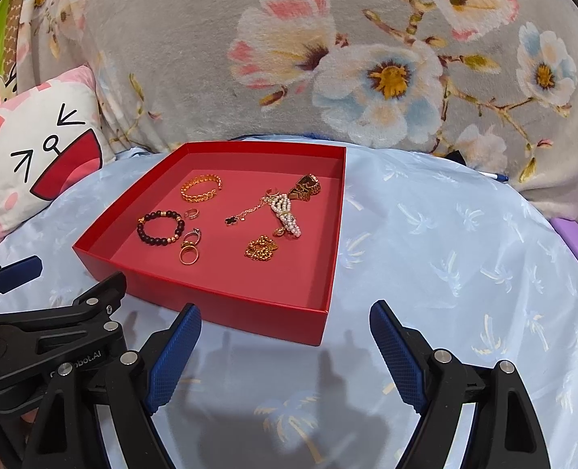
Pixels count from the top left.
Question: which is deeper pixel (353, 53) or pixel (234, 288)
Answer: pixel (353, 53)

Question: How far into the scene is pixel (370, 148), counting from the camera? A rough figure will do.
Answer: 0.42 meters

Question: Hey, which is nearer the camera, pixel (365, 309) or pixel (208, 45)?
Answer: pixel (365, 309)

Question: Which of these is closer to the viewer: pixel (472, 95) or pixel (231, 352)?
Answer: pixel (231, 352)

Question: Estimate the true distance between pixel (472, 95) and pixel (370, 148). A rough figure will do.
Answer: 0.22 meters

